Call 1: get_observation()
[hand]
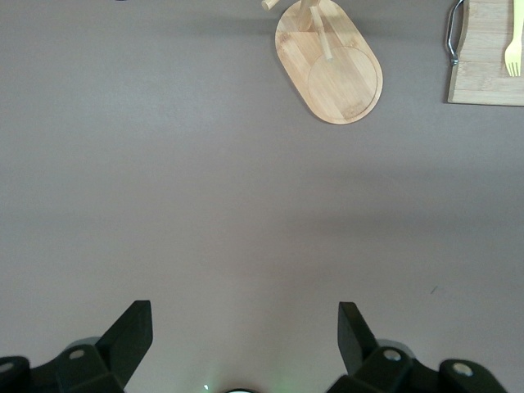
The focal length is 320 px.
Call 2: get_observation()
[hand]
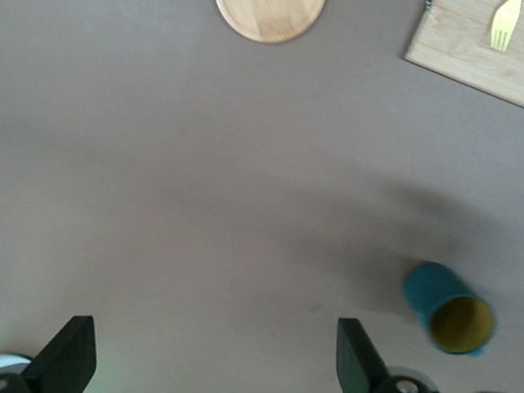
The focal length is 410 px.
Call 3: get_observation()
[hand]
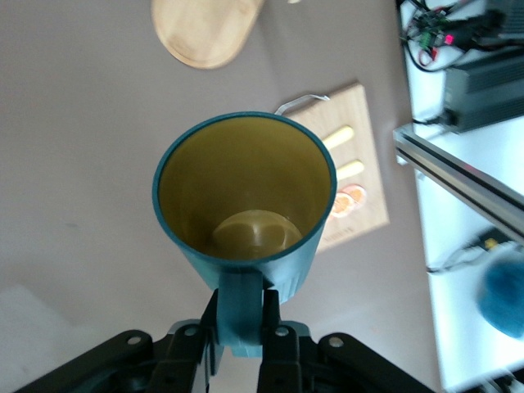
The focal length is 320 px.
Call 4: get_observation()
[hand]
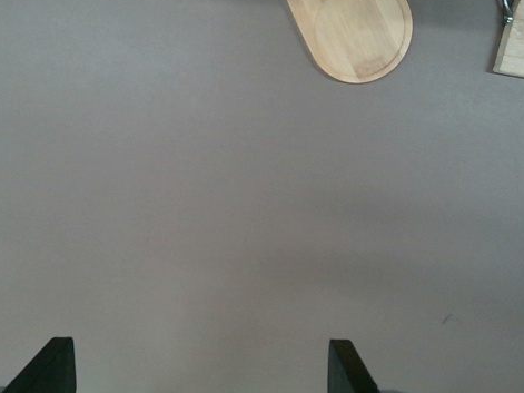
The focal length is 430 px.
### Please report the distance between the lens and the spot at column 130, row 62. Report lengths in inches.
23.1 inches

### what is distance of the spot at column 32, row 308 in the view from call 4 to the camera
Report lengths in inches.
25.5 inches

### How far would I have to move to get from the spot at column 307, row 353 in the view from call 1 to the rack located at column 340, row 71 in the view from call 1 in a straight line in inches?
22.1 inches

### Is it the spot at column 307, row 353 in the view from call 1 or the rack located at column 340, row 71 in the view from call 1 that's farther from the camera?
the spot at column 307, row 353 in the view from call 1

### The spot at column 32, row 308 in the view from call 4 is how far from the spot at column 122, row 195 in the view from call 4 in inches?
9.4 inches

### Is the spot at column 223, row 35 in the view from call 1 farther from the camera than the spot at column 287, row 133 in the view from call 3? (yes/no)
yes

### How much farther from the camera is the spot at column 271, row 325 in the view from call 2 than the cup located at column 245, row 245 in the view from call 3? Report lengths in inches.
16.4 inches

